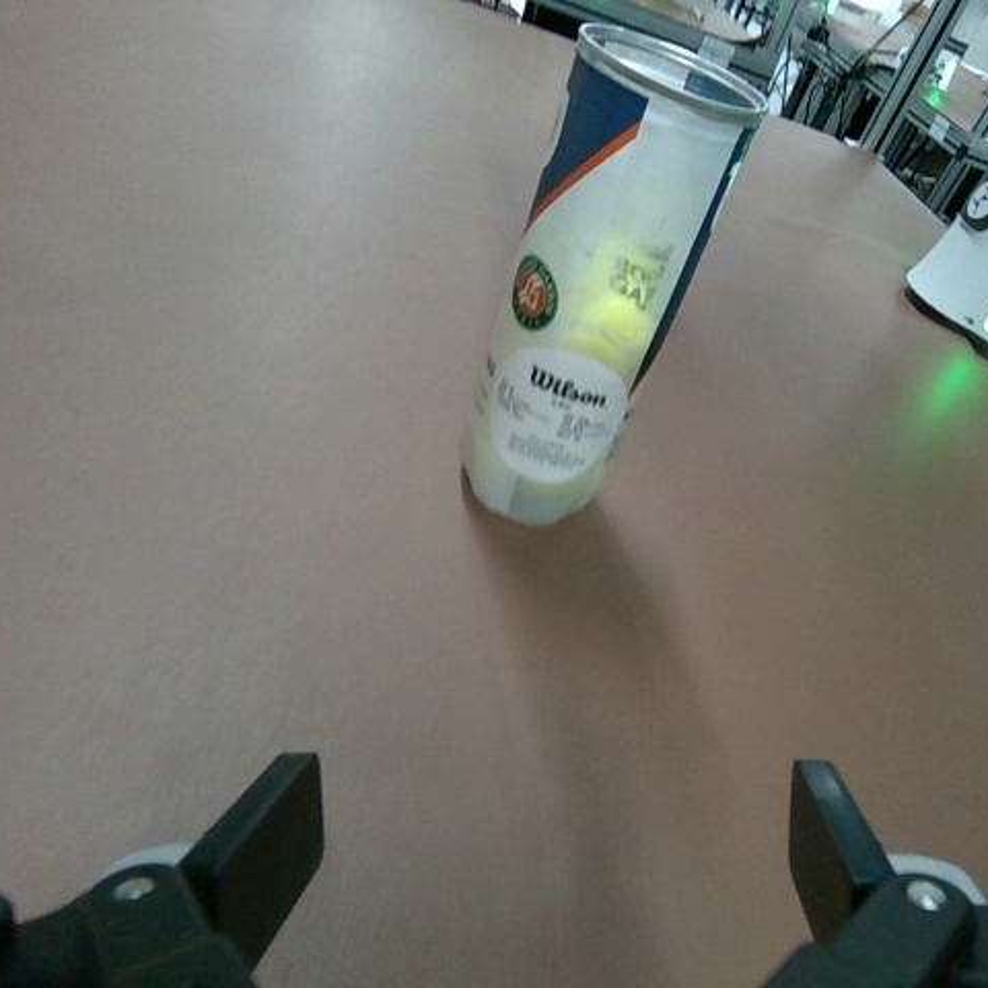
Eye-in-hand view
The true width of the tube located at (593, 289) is 3 inches.
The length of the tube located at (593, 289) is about 8 inches.
